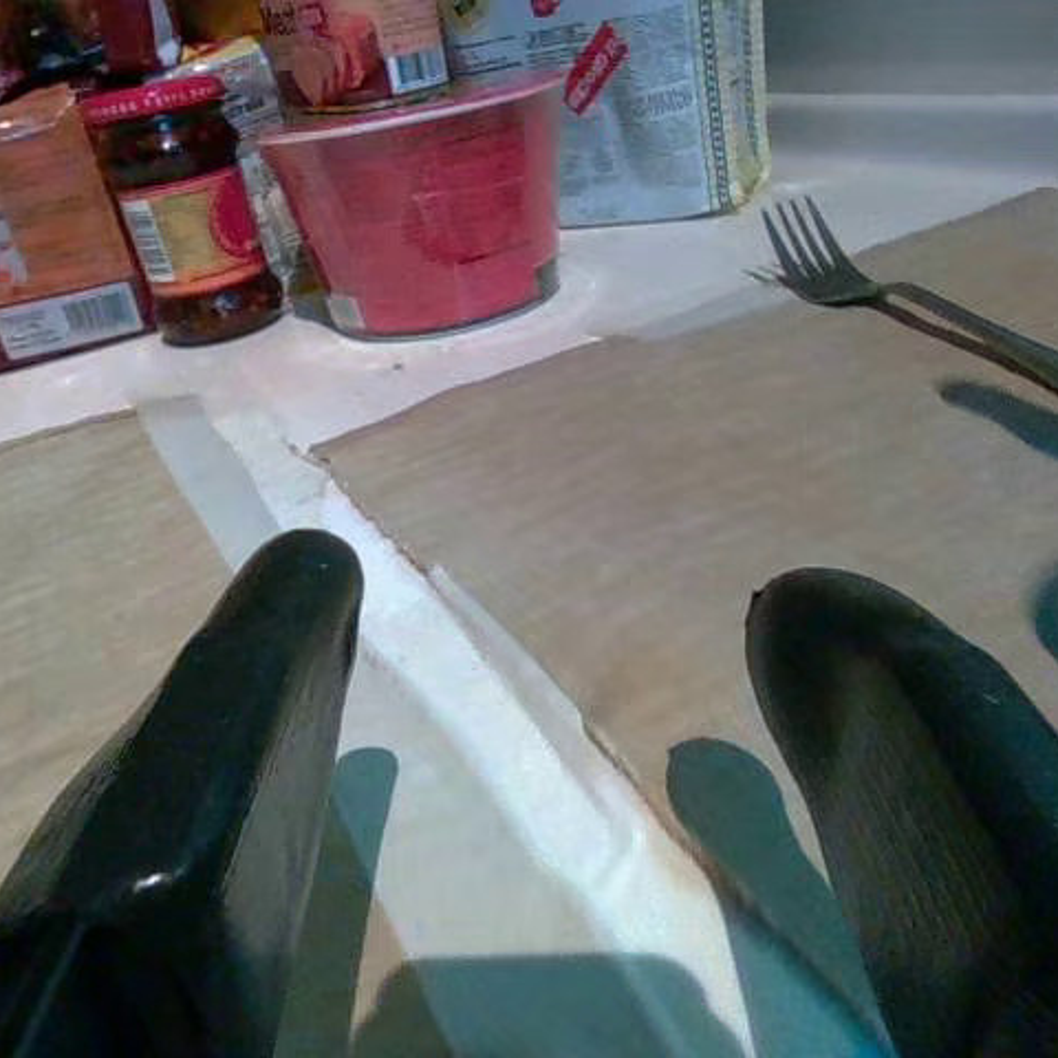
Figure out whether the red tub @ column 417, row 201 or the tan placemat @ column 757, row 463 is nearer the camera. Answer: the tan placemat
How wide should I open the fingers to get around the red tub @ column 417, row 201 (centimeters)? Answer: 10.6 centimeters
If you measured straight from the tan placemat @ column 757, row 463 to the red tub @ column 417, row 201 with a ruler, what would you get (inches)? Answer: 7.1 inches
